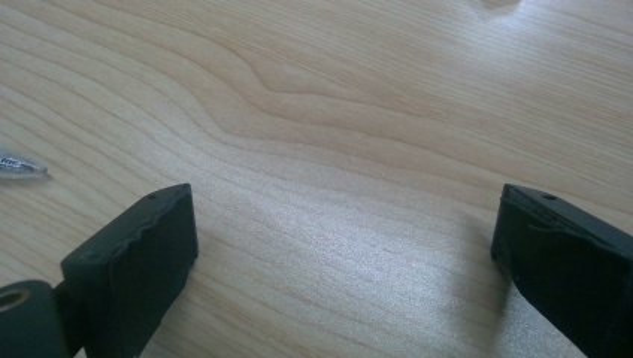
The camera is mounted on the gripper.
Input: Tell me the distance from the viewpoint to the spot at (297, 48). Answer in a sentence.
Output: The spot at (297, 48) is at a depth of 13.8 cm.
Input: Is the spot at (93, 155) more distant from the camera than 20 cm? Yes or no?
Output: No
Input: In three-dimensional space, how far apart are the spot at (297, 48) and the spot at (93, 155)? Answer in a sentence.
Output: The spot at (297, 48) and the spot at (93, 155) sit about 8.9 cm from each other.
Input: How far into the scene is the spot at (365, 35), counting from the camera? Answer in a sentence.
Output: From where the picture was taken, the spot at (365, 35) is about 14.2 cm away.
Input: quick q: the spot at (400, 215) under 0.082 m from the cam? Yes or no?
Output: No
